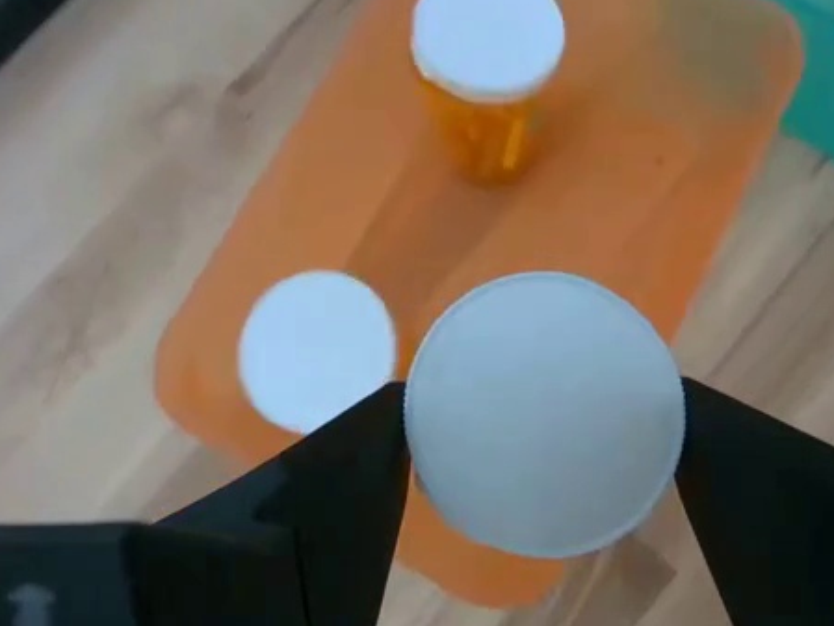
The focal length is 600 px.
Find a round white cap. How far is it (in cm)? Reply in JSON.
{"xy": [318, 331], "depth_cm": 16.7}
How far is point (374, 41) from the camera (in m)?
0.264
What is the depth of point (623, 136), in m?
0.243
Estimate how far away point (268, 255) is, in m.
0.248
